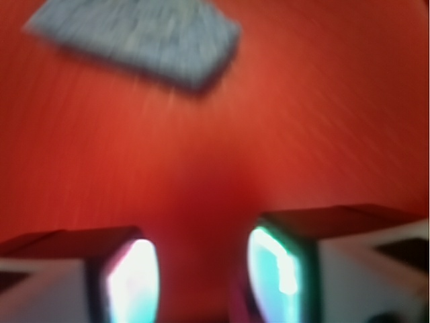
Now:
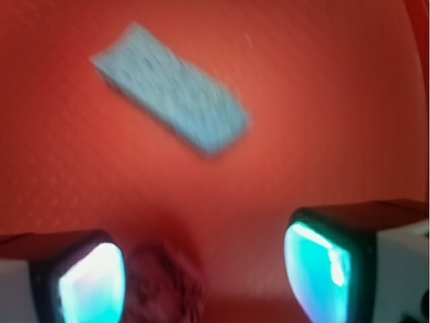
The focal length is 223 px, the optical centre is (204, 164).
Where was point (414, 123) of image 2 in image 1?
out of view
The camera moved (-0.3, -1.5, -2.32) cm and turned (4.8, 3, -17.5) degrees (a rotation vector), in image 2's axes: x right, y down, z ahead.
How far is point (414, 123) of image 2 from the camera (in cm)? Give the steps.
Same point in image 1: out of view, so can't triangulate
Estimated depth ~ 11.9 cm
